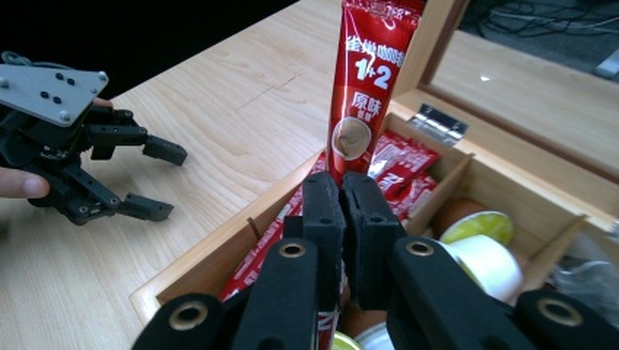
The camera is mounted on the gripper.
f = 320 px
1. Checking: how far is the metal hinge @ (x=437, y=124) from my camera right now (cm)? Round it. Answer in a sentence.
From where the picture was taken, the metal hinge @ (x=437, y=124) is about 23 centimeters away.
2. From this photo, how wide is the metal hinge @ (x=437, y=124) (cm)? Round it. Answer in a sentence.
The real width of the metal hinge @ (x=437, y=124) is roughly 2 centimeters.
